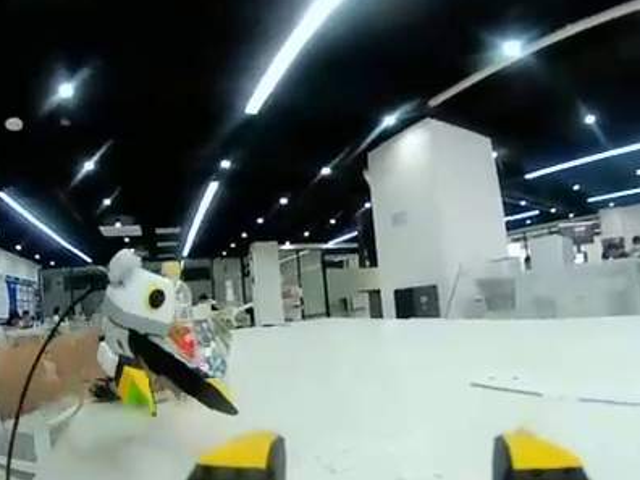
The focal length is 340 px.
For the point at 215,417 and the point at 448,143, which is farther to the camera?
the point at 448,143

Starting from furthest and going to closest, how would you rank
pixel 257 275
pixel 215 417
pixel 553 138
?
pixel 257 275 > pixel 553 138 > pixel 215 417

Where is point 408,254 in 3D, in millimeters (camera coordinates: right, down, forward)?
(834, 136, 3153)

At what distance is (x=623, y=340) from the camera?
43.2cm

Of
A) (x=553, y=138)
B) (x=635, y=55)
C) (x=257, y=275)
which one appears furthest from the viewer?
(x=257, y=275)

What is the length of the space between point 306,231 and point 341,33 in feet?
11.22

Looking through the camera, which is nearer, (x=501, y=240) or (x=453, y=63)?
(x=453, y=63)

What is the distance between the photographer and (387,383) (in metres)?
0.50

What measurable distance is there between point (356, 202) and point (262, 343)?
149.33 inches

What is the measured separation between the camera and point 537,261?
2058mm

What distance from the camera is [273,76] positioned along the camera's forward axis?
7.566 feet

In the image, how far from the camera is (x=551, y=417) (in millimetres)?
253

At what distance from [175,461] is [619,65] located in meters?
3.86

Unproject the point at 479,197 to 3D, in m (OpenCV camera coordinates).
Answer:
(1.533, -0.439, 3.047)

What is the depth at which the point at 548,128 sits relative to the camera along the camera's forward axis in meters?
3.23

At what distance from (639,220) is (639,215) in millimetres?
92

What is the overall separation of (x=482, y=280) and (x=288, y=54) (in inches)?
85.69

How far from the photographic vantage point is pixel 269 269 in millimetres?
5512

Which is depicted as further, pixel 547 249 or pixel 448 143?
pixel 448 143

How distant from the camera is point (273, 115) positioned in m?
3.34

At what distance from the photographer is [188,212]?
5.45 m

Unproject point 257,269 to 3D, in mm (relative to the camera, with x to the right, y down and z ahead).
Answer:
(-1020, 457, 5471)

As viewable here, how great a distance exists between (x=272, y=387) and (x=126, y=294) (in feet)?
1.13
